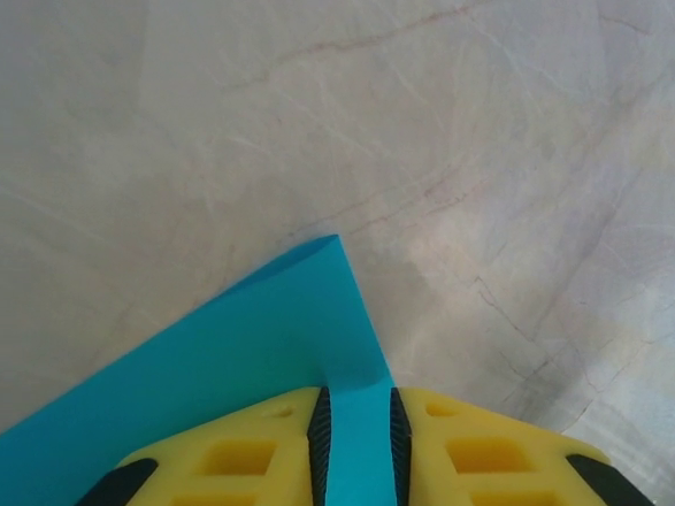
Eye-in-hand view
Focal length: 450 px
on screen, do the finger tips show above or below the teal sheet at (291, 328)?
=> below
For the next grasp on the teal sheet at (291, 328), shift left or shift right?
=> left
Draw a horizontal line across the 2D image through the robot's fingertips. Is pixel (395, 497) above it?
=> no
